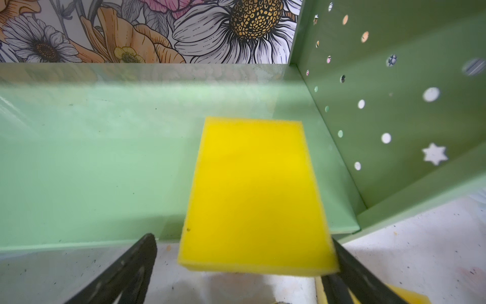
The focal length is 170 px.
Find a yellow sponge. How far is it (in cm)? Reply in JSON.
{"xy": [255, 225], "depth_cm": 8.2}
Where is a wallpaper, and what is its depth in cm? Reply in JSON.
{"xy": [49, 31], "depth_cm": 33.9}
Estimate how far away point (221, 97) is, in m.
0.18
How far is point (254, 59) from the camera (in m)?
0.40
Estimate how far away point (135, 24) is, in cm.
33.7
